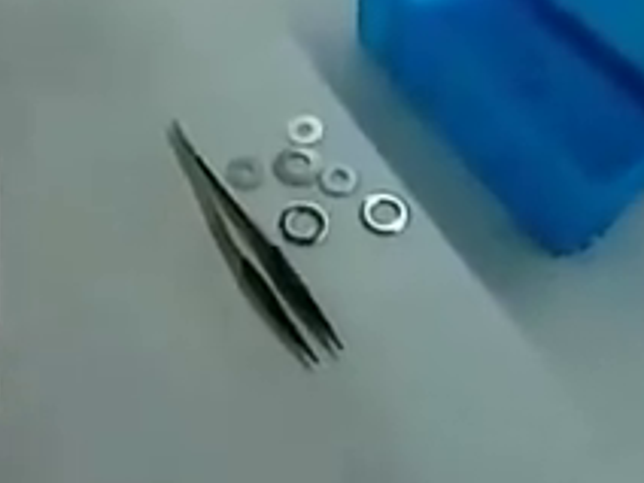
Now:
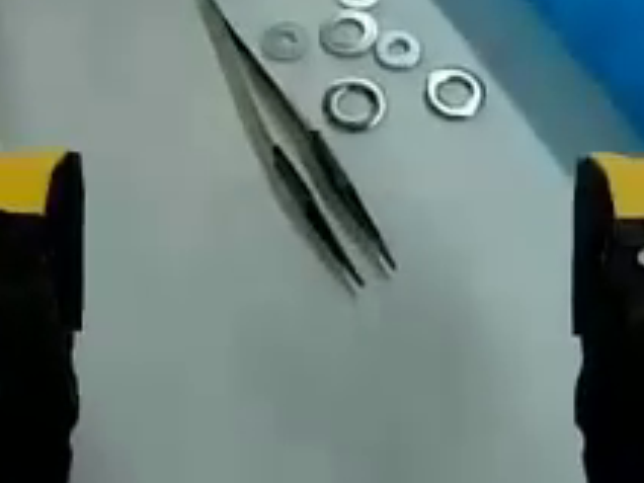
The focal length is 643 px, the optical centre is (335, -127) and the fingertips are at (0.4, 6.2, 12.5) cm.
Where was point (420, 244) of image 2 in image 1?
[361, 336]
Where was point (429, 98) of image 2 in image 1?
[365, 218]
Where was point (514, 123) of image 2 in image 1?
[434, 237]
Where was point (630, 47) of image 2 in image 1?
[525, 178]
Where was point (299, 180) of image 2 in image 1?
[263, 284]
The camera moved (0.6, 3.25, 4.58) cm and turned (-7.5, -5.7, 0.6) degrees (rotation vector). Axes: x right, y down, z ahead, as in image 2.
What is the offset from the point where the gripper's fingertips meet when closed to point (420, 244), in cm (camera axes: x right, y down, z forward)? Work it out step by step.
Match in image 1: (361, 336)
Lens distortion: too large to triangulate
Depth ≈ 15.0 cm
Right of the camera ≈ 2.3 cm
Down from the camera ≈ 9.9 cm
From the fingertips = (right, down, depth) − fingertips = (2.3, 9.9, 15.0) − (0.4, 6.2, 12.5) = (1.9, 3.7, 2.5) cm
Would the fingertips close on that exact spot? no
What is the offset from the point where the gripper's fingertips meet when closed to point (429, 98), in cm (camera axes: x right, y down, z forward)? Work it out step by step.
Match in image 1: (365, 218)
Lens distortion: too large to triangulate
Depth ≈ 18.8 cm
Right of the camera ≈ 2.9 cm
Down from the camera ≈ 6.9 cm
From the fingertips = (right, down, depth) − fingertips = (2.9, 6.9, 18.8) − (0.4, 6.2, 12.5) = (2.5, 0.7, 6.3) cm
Would the fingertips close on that exact spot? no
